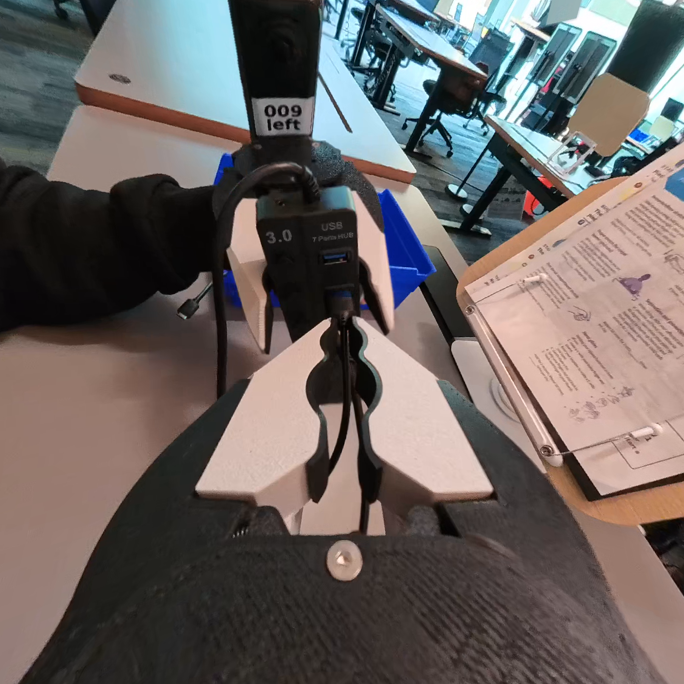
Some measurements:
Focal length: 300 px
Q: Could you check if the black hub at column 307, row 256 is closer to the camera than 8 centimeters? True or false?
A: false
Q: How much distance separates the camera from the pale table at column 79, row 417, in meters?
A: 0.284 meters
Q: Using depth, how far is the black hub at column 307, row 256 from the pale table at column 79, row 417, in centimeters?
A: 28.9 centimeters
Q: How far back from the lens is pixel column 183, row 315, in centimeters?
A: 27.4 centimeters
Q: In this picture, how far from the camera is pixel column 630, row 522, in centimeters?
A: 27.3 centimeters
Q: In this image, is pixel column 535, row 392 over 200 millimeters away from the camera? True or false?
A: true
